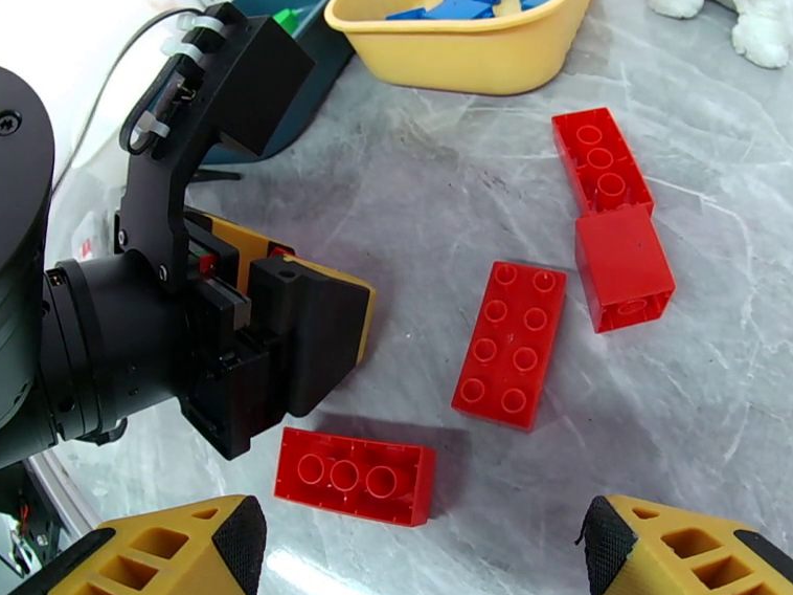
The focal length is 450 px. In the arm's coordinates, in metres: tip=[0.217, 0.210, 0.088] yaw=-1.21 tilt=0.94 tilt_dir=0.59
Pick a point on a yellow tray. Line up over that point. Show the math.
Yellow tray: pixel (512, 52)
Where the gripper would land: (487, 510)
Gap right in the picture ~ 0.037 m
Gap up in the picture ~ 0.212 m
Picture right, in the arm's axes = (cos(yaw), sin(yaw)) = (cos(-1.21), sin(-1.21)) = (0.353, -0.936)
Picture up, in the arm's axes = (-sin(yaw), cos(yaw)) = (0.936, 0.353)
Move = gap right * picture right + gap up * picture up = 0.037 * (0.353, -0.936) + 0.212 * (0.936, 0.353) = (0.211, 0.040) m
New position = tip + move = (0.217, 0.210) + (0.211, 0.040) = (0.428, 0.250) m
Length of the move = sqrt(0.211**2 + 0.040**2) = 0.215 m
Lined up already (within 0.02 m)? 0.215 >= 0.02, so no
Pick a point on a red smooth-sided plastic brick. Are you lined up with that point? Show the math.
Red smooth-sided plastic brick: pixel (346, 475)
Where the gripper would land: (487, 510)
Gap right in the picture ~ -0.053 m
Gap up in the picture ~ 0.015 m
Picture right, in the arm's axes = (cos(yaw), sin(yaw)) = (cos(-1.21), sin(-1.21)) = (0.353, -0.936)
Picture up, in the arm's axes = (-sin(yaw), cos(yaw)) = (0.936, 0.353)
Move = gap right * picture right + gap up * picture up = -0.053 * (0.353, -0.936) + 0.015 * (0.936, 0.353) = (-0.005, 0.055) m
New position = tip + move = (0.217, 0.210) + (-0.005, 0.055) = (0.212, 0.265) m
Length of the move = sqrt((-0.005)**2 + 0.055**2) = 0.055 m
Lined up (within 0.02 m)? 0.055 >= 0.02, so no
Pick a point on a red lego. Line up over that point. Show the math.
Red lego: pixel (602, 170)
Where the gripper would land: (487, 510)
Gap right in the picture ~ 0.066 m
Gap up in the picture ~ 0.139 m
Picture right, in the arm's axes = (cos(yaw), sin(yaw)) = (cos(-1.21), sin(-1.21)) = (0.353, -0.936)
Picture up, in the arm's axes = (-sin(yaw), cos(yaw)) = (0.936, 0.353)
Move = gap right * picture right + gap up * picture up = 0.066 * (0.353, -0.936) + 0.139 * (0.936, 0.353) = (0.153, -0.013) m
New position = tip + move = (0.217, 0.210) + (0.153, -0.013) = (0.370, 0.197) m
Length of the move = sqrt(0.153**2 + (-0.013)**2) = 0.154 m
Lined up already (within 0.02 m)? 0.154 >= 0.02, so no
